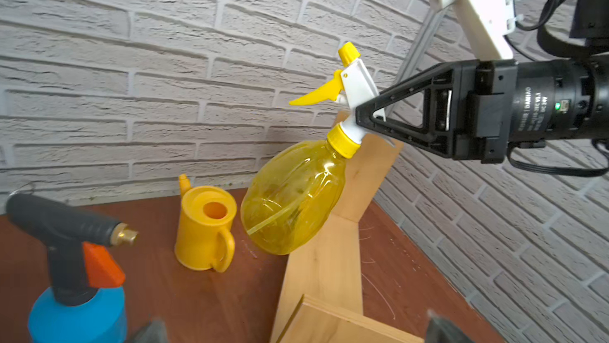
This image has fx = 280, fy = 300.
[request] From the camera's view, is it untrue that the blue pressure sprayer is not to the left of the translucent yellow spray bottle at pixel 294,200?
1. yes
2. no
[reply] 1.
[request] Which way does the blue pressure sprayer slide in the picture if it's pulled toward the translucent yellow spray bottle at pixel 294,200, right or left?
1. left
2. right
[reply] 2.
